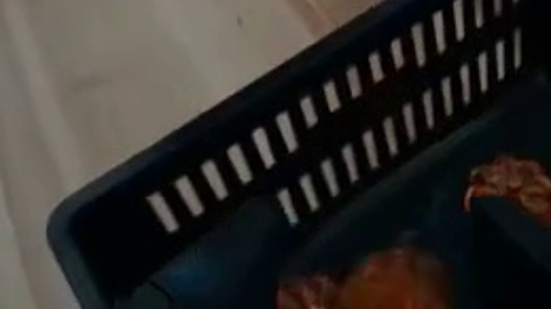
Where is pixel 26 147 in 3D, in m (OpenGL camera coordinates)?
(-0.081, 0.003, -0.228)

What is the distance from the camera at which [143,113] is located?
22.7 cm

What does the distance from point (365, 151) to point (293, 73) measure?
0.037 m

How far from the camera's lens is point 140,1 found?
0.259 m

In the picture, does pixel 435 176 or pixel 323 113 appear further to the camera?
pixel 435 176

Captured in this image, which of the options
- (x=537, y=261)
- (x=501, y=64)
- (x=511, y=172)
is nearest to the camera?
(x=537, y=261)

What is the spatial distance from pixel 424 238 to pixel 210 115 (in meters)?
0.068

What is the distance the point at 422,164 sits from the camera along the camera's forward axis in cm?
19.4

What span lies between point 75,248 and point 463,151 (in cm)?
11.0

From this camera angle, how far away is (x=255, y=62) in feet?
0.758

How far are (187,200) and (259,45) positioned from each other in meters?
0.079

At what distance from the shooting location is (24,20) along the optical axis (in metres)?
0.264

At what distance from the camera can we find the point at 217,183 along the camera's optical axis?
0.568 feet

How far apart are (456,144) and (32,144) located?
0.135 meters

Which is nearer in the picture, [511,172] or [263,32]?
[511,172]

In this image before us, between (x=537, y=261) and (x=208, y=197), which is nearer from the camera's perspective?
(x=537, y=261)

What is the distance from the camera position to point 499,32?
187 millimetres

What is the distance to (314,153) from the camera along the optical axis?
172mm

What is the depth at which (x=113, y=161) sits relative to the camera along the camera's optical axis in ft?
0.716

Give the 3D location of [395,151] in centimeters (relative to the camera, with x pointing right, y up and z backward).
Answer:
(3.4, 0.1, -19.3)

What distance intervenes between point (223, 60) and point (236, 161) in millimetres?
69

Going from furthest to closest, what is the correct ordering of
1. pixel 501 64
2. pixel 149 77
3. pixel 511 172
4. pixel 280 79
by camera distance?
pixel 149 77 > pixel 501 64 > pixel 511 172 > pixel 280 79

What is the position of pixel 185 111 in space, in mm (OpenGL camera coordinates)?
(-29, 14, -224)
